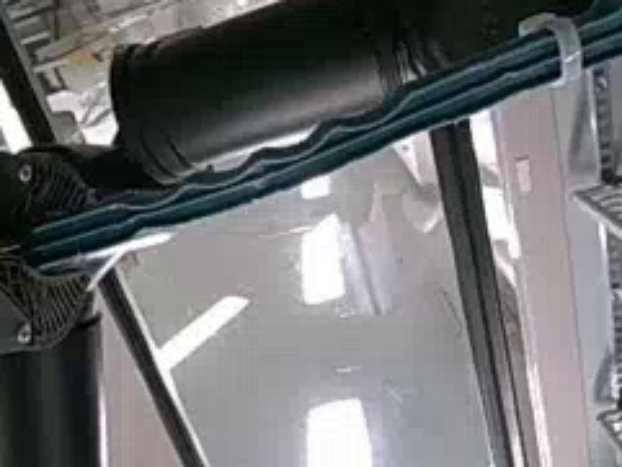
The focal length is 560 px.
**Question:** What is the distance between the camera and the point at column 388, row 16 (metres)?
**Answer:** The distance between the lens and the point at column 388, row 16 is 0.263 metres.

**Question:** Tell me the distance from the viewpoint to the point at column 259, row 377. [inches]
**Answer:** From where the picture was taken, the point at column 259, row 377 is about 31.4 inches away.

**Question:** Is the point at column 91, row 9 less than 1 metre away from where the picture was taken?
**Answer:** Yep.

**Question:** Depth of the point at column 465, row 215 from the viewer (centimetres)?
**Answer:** The estimated depth of the point at column 465, row 215 from the camera is 59.2 centimetres.

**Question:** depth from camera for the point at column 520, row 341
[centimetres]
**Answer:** The estimated depth of the point at column 520, row 341 from the camera is 66.1 centimetres.

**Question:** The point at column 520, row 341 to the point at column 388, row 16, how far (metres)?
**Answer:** Measured point to point, the point at column 520, row 341 and the point at column 388, row 16 are 0.501 metres apart.

